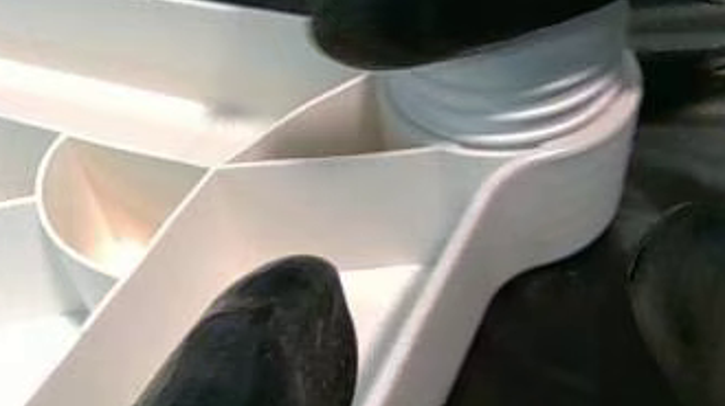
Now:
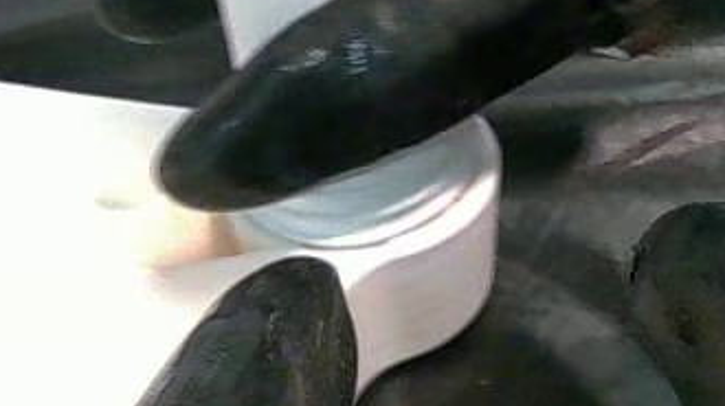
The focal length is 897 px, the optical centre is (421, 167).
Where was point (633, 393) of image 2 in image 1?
out of view
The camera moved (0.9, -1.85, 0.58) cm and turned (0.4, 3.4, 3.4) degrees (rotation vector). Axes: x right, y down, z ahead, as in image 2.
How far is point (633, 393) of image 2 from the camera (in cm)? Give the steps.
Same point in image 1: out of view, so can't triangulate
Depth ~ 17.6 cm
